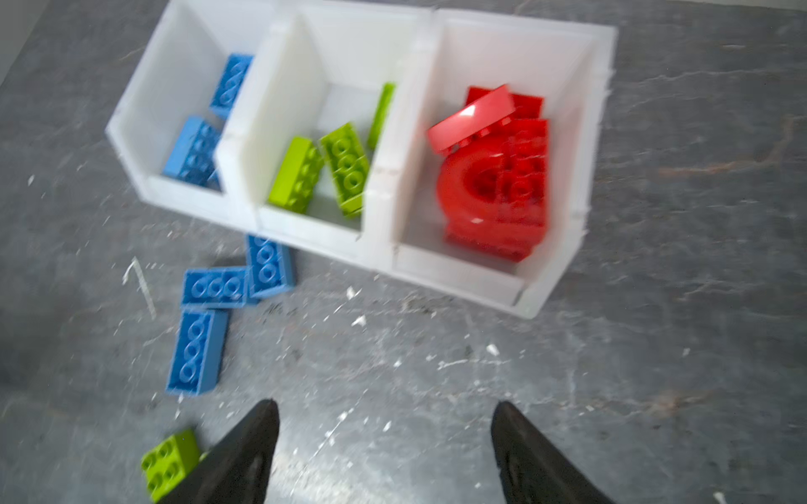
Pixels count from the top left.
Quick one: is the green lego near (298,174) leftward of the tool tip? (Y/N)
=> Y
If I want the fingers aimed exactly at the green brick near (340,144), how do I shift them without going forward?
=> left 3.6cm; up 5.6cm
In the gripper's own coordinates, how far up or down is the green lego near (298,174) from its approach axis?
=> up 3.3cm
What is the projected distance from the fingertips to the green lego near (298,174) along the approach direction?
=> roughly 18.9cm
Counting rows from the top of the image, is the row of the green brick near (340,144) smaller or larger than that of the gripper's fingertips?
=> smaller
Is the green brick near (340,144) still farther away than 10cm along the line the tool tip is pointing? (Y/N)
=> Y
